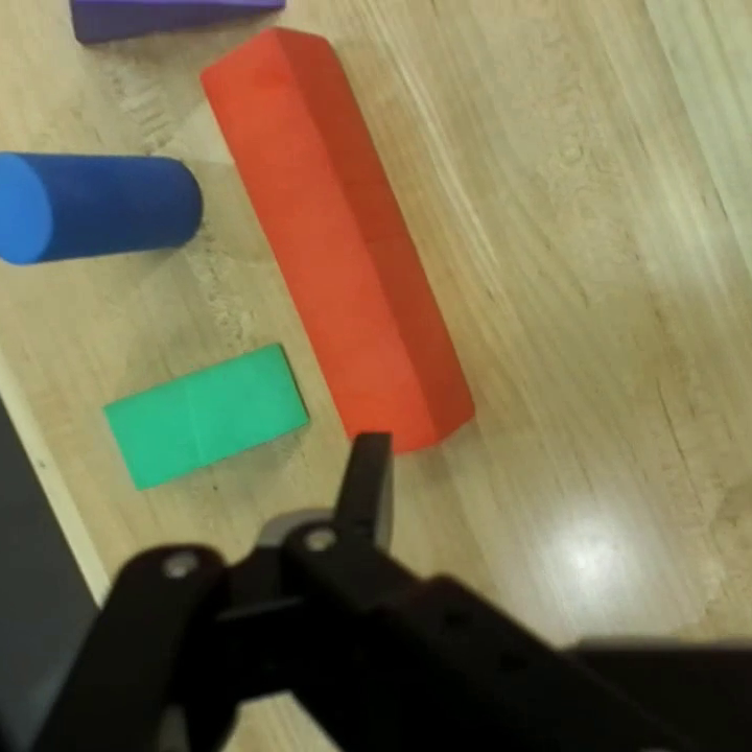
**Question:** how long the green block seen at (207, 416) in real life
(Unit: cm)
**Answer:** Best guess, 7.4 cm.

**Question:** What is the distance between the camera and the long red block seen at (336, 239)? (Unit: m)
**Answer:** Estimated at 0.261 m.

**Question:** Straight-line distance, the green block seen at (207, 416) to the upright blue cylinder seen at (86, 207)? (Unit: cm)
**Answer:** Approximately 9.2 cm.

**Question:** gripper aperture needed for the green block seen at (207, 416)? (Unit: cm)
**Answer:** Somewhere near 3.8 cm.

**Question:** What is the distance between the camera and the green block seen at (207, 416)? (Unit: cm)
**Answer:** 31.4 cm, roughly.

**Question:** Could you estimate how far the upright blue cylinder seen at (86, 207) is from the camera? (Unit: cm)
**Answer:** Roughly 26.8 cm.

